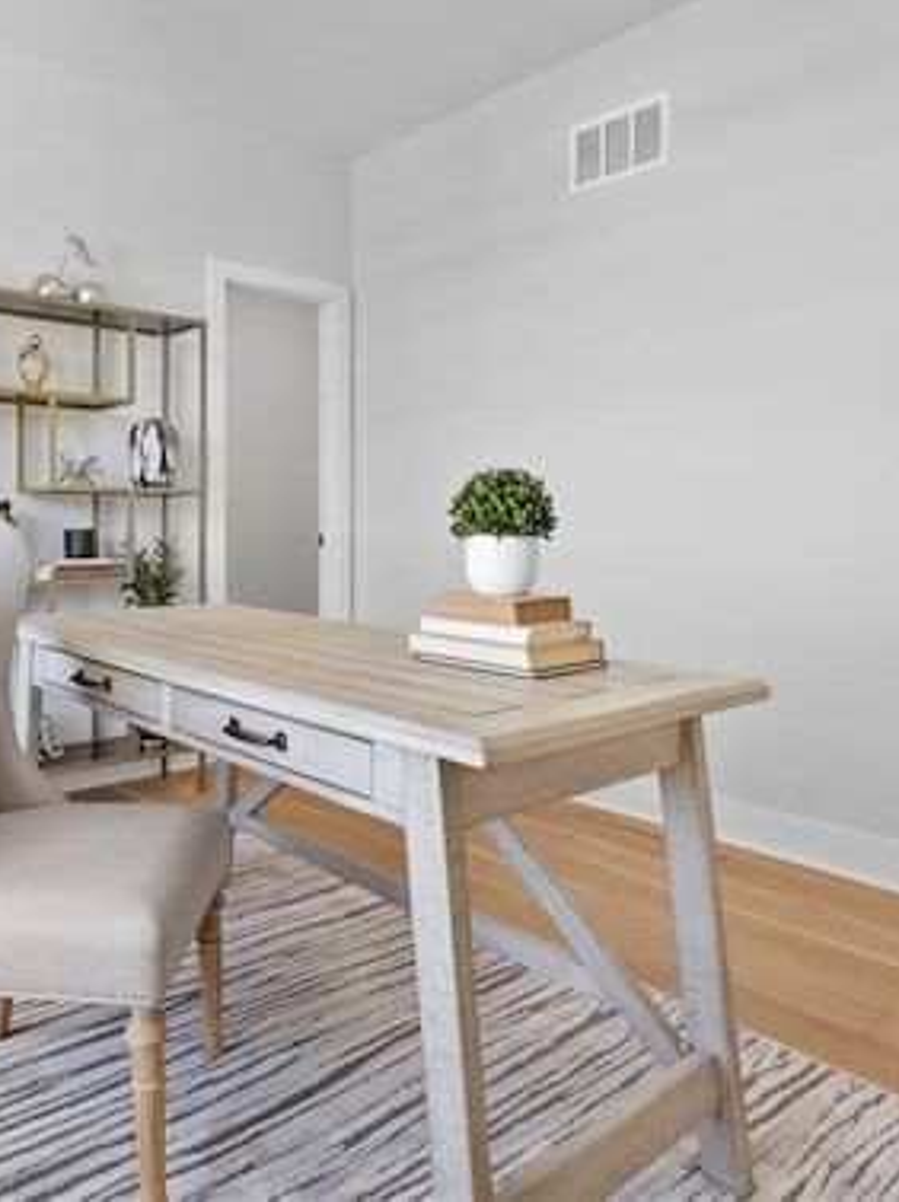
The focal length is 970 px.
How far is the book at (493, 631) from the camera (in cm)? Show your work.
Opposite edges: (416, 630), (590, 635)
Physical size ≈ 27.2 cm
Size in pixels = sqrt((590 - 416)^2 + (635 - 630)^2) = 174 px
Distance from the camera = focal length * physical size / size in pixels = 970 * 27.2 / 174 = 151.6 cm
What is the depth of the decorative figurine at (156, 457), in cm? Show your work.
Opposite edges: (153, 416), (153, 489)
Physical size ≈ 27.7 cm
Size in pixels = 489 - 416 = 73 px
Distance from the camera = focal length * physical size / size in pixels = 970 * 27.7 / 73 = 368.1 cm
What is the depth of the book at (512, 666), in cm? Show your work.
Opposite edges: (413, 657), (605, 656)
Physical size ≈ 30.2 cm
Size in pixels = sqrt((605 - 413)^2 + (657 - 656)^2) = 192 px
Distance from the camera = focal length * physical size / size in pixels = 970 * 30.2 / 192 = 152.6 cm
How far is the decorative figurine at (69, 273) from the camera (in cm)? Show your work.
Opposite edges: (31, 286), (105, 286)
Physical size ≈ 27.9 cm
Size in pixels = 105 - 31 = 74 px
Distance from the camera = focal length * physical size / size in pixels = 970 * 27.9 / 74 = 365.7 cm
